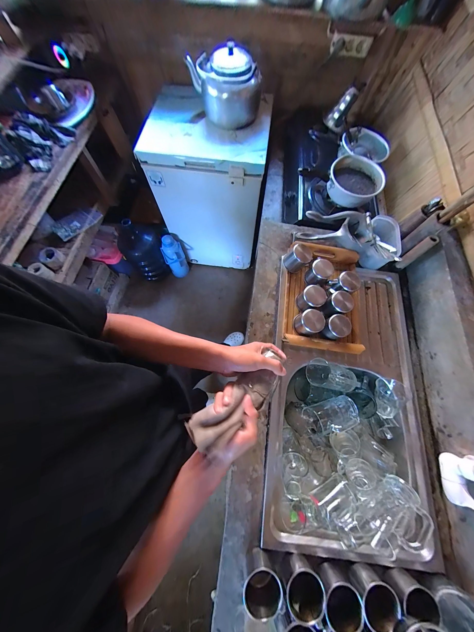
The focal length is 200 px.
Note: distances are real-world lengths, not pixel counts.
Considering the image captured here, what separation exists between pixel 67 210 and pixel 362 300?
1553mm

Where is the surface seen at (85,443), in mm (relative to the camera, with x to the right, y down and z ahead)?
(-153, 128, 203)

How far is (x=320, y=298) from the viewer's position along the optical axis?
559 millimetres

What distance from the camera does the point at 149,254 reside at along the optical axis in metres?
1.36

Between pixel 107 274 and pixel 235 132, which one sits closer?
pixel 235 132

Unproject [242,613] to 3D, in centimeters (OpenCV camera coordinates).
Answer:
(1.0, 58.3, 39.6)

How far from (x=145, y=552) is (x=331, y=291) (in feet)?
2.17

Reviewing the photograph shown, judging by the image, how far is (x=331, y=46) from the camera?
0.87 meters

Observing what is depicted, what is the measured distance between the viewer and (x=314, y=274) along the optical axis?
0.61 metres

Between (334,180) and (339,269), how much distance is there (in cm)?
34.1

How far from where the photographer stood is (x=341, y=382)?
1.826 ft

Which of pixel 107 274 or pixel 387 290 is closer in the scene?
pixel 387 290

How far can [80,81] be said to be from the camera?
3.401 feet

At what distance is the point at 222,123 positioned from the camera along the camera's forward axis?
94.7 centimetres

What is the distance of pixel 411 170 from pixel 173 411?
47.94 inches

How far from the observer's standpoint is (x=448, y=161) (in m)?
0.69

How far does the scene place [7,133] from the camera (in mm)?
799

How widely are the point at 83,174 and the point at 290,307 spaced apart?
1.31 metres

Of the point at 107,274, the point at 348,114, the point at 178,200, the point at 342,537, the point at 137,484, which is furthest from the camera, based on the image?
the point at 107,274

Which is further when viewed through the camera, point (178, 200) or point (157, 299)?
point (157, 299)

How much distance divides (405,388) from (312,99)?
4.467ft

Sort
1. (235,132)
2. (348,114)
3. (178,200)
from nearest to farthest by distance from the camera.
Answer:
(348,114), (235,132), (178,200)

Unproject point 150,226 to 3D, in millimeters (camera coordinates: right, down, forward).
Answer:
(-612, -637, 1432)
